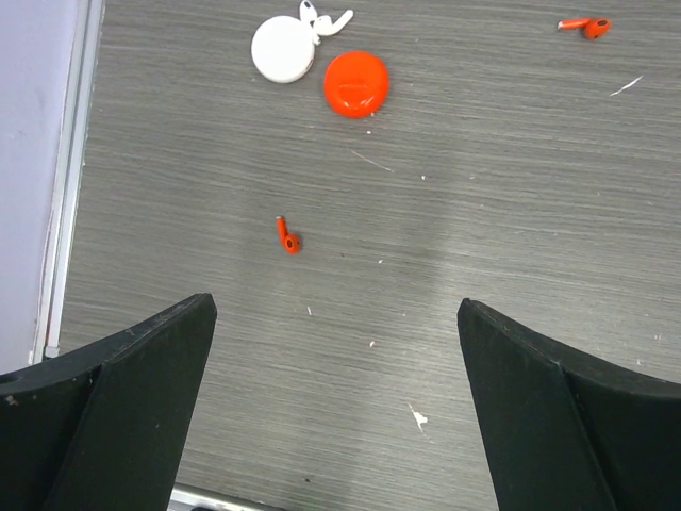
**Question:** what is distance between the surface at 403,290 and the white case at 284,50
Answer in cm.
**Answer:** Approx. 20.5 cm.

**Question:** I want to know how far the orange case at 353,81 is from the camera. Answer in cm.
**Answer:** Approx. 30.6 cm.

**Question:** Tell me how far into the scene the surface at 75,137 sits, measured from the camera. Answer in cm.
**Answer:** Approx. 36.0 cm.

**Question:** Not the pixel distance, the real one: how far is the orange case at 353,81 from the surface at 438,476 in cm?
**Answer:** Approx. 31.0 cm.

